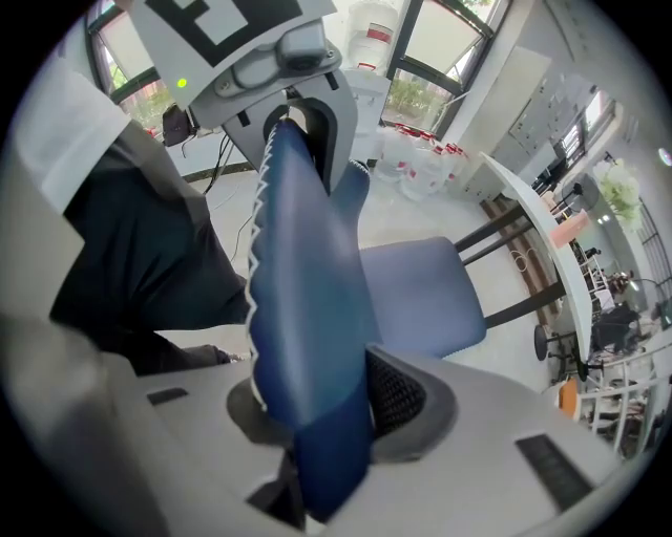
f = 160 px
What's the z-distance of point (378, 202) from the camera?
125.6 cm.
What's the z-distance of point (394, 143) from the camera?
111.5 cm.
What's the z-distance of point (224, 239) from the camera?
89.6 cm.
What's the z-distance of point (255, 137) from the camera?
9.0 cm.
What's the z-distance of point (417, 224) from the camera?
122.4 cm.
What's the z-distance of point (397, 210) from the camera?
125.9 cm.
